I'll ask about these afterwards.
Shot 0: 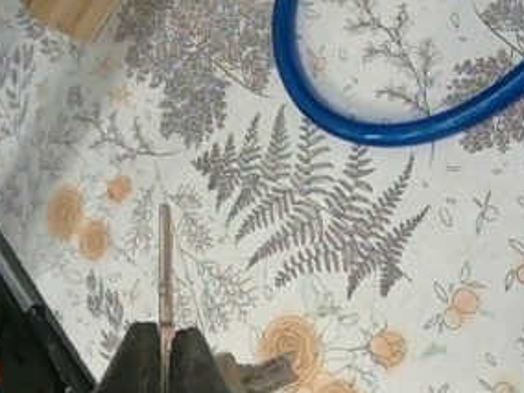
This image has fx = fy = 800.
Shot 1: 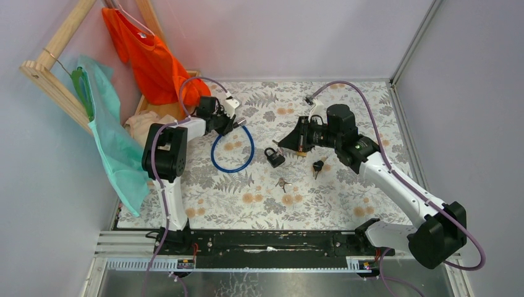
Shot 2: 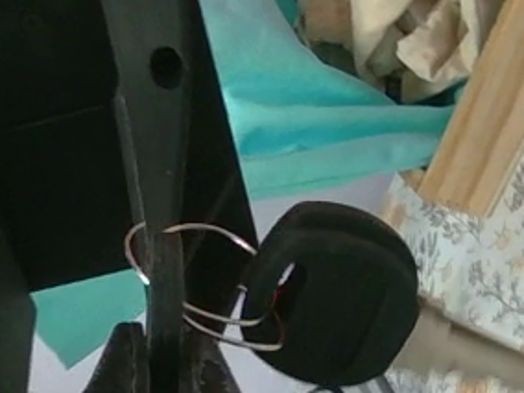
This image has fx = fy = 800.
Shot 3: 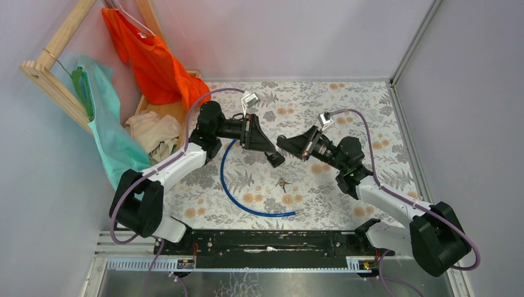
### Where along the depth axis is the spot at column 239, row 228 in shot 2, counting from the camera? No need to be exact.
roughly 20 centimeters

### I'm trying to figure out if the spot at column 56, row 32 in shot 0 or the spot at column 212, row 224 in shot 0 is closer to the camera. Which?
the spot at column 212, row 224 in shot 0

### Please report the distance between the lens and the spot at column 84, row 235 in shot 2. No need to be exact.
roughly 21 centimeters

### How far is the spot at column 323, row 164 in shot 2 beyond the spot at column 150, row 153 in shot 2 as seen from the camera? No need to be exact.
roughly 41 centimeters

